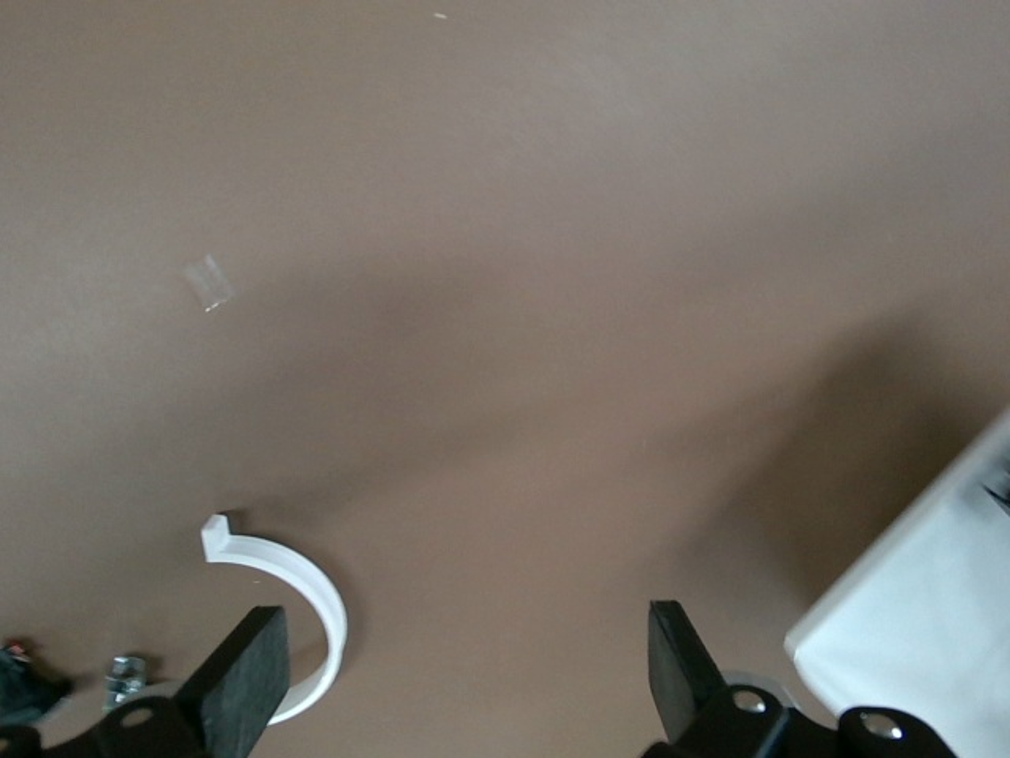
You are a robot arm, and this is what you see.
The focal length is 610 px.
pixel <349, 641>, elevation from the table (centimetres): 0
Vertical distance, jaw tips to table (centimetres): 26
